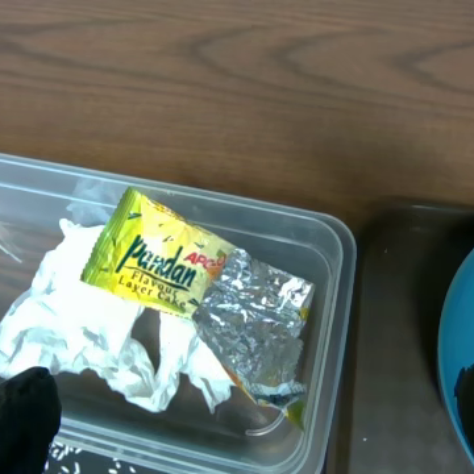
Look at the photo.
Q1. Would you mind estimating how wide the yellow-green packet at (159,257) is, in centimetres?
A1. About 6.5cm.

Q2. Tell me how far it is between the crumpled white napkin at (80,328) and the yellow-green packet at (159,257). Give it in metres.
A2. About 0.068m.

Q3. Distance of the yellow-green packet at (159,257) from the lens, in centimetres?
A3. About 24.1cm.

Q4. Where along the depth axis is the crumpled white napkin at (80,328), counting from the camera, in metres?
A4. About 0.255m.

